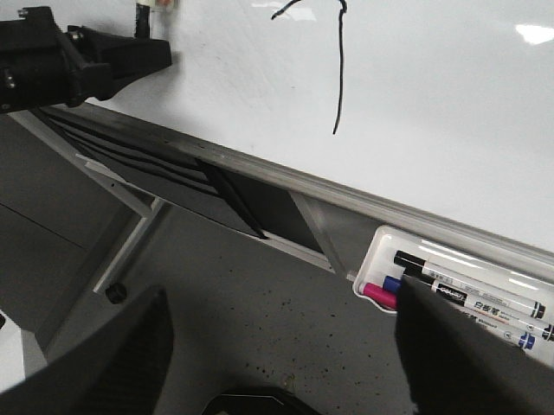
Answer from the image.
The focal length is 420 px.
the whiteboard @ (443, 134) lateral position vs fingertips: right 111 millimetres
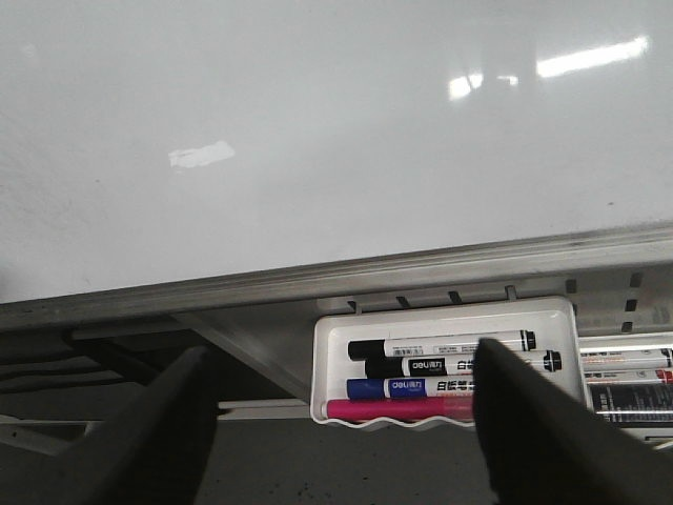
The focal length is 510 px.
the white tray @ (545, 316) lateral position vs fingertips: right 153 millimetres
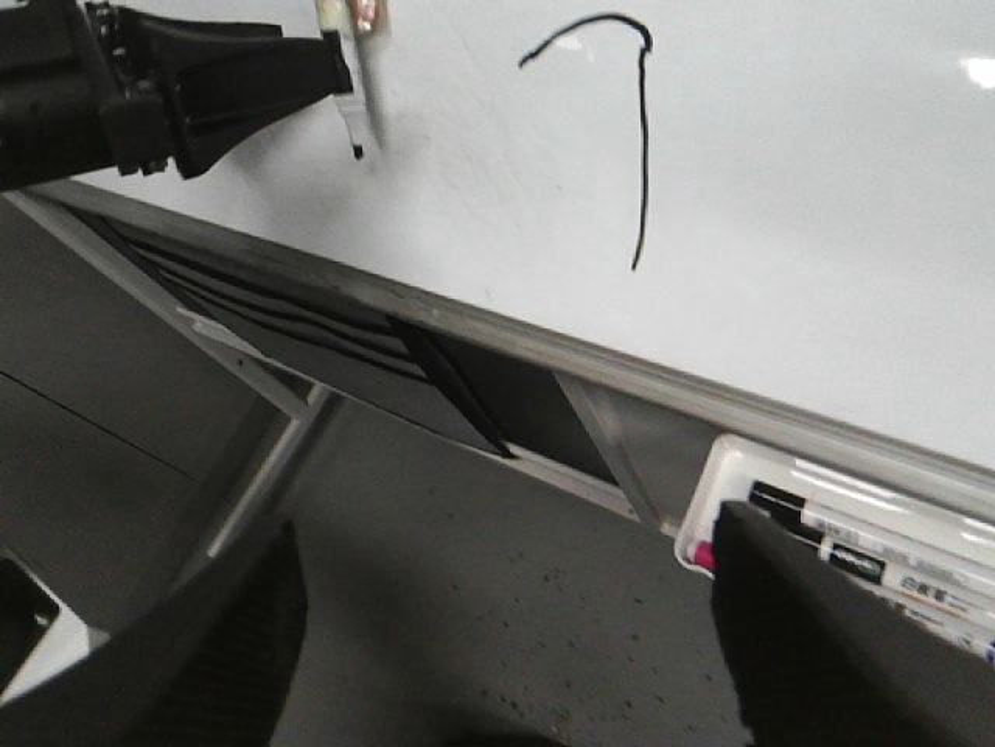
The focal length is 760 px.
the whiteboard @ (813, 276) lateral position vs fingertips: right 119 millimetres
